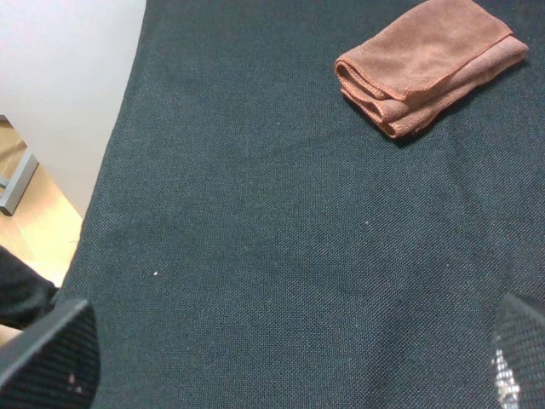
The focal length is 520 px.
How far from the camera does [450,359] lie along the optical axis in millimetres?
314

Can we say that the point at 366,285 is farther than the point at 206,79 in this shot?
No

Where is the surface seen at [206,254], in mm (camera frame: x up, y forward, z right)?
(-38, 373, -47)

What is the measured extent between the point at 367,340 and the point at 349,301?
0.028 metres

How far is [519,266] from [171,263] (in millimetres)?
236

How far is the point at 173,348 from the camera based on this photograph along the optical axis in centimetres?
33.2

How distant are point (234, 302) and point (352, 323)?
0.079 meters

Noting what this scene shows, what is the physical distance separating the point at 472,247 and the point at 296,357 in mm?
141

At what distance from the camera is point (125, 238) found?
0.386m

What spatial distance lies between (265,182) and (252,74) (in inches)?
5.22

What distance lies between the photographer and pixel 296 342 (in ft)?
1.073

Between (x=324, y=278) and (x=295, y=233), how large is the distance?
4.2 centimetres

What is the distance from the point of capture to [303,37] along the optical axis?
20.25 inches

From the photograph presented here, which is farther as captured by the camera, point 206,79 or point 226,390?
point 206,79

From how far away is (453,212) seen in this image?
0.374 meters

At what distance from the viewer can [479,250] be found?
0.353 metres

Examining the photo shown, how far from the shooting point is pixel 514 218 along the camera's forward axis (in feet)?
1.196

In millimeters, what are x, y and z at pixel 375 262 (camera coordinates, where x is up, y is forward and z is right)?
(-42, 355, 72)

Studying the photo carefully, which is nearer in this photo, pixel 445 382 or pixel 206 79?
pixel 445 382

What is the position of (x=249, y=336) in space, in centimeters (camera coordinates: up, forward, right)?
(-8.7, 33.2, -1.4)

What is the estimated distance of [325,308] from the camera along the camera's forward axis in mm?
339
